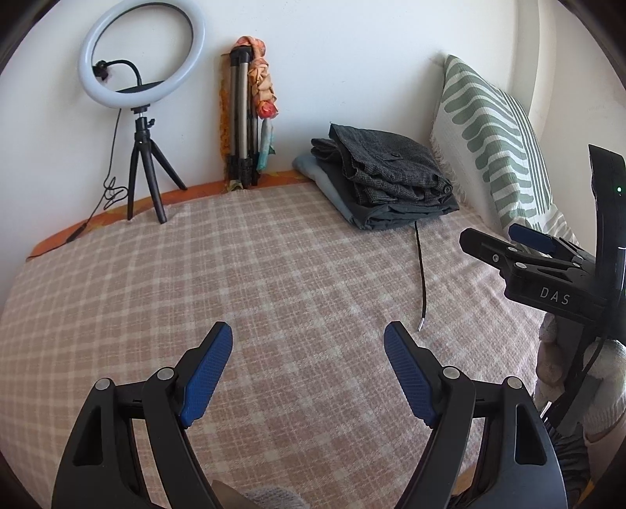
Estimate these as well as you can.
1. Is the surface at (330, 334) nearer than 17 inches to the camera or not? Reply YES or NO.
YES
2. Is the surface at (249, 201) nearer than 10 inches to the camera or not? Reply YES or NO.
NO
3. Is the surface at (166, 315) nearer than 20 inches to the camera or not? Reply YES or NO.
YES
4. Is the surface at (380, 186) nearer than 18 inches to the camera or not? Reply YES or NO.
YES
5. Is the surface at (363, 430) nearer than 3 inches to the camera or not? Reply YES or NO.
NO
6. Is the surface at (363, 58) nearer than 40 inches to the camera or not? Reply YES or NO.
YES
